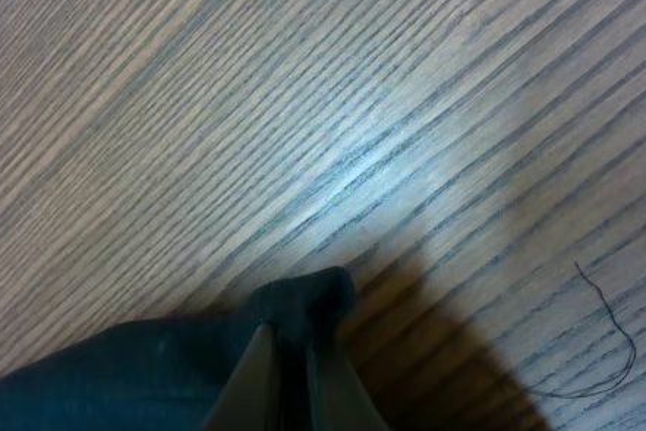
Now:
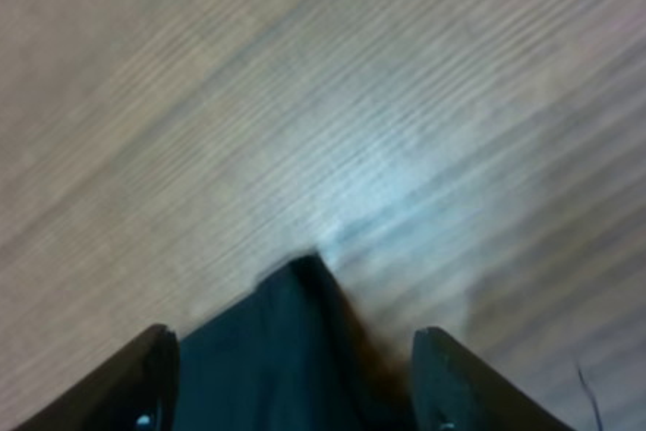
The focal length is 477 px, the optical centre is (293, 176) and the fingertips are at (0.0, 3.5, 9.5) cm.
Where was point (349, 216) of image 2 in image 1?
[349, 143]
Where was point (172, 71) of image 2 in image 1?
[150, 17]
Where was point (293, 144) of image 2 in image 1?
[285, 78]
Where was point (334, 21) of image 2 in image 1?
out of view
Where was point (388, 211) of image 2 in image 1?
[389, 134]
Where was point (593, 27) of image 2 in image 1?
out of view
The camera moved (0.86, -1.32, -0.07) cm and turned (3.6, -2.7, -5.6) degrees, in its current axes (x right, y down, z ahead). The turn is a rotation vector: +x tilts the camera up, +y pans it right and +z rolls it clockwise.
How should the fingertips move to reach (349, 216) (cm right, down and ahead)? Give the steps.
Match in image 1: (349, 143)
Lens distortion: small
Without the rotation = (349, 143) rotated by (-3.6, 2.7, 5.6) degrees = (373, 180)
Shift in y = 180 − 216 = -36 px
Pixels from centre = 180 − 176 = 4 px
Depth = (focal length × move down − pixels from centre × move ahead) ÷ shift = (477 × (-1.32) − 4 × (-0.07)) ÷ (-36) = (-629.64 − (-0.28)) ÷ (-36) = -629.36 ÷ (-36) = 17.5 cm
Right of the camera = (x − centre x) × depth ÷ focal length = (349 − 293) × 17.5 ÷ 477 = 2.1 cm
Down from the camera = (y − centre y) × depth ÷ focal length = (216 − 176) × 17.5 ÷ 477 = 1.5 cm
Offset = (right, down, depth) − fingertips = (2.1, 1.5, 17.5) − (0.0, 3.5, 9.5) = (2.1, -2.0, 8.0) cm
Between the fingers? no
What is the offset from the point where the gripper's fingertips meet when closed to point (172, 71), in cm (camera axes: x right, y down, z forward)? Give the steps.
Match in image 1: (150, 17)
Lens distortion: small
Without the rotation = (150, 17) rotated by (-3.6, 2.7, 5.6) degrees = (191, 40)
Shift in y = 40 − 71 = -31 px
Pixels from centre = 40 − 176 = -136 px
Depth = (focal length × move down − pixels from centre × move ahead) ÷ shift = (477 × (-1.32) − (-136) × (-0.07)) ÷ (-31) = (-629.64 − 9.52) ÷ (-31) = -639.16 ÷ (-31) = 20.6 cm
Right of the camera = (x − centre x) × depth ÷ focal length = (172 − 293) × 20.6 ÷ 477 = -5.2 cm
Down from the camera = (y − centre y) × depth ÷ focal length = (71 − 176) × 20.6 ÷ 477 = -4.5 cm
Offset = (right, down, depth) − fingertips = (-5.2, -4.5, 20.6) − (0.0, 3.5, 9.5) = (-5.2, -8.0, 11.1) cm
Between the fingers? no
